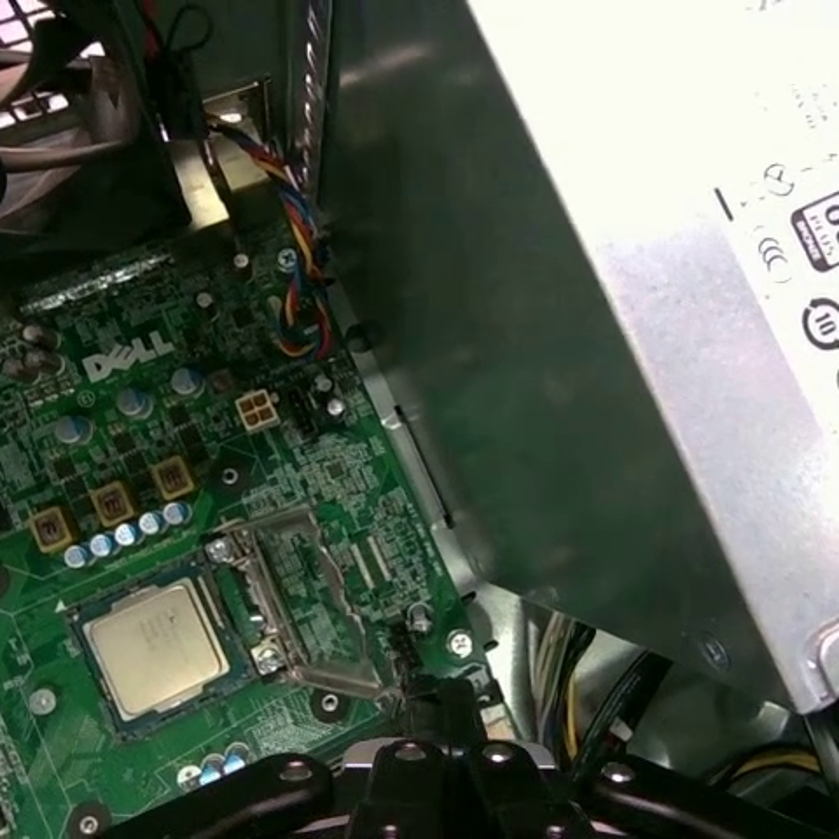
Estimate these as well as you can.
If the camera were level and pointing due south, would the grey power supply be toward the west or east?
West
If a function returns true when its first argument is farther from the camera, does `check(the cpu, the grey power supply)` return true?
Yes
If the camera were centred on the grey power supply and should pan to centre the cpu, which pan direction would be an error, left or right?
Right
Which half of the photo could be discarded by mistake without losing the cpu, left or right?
Right
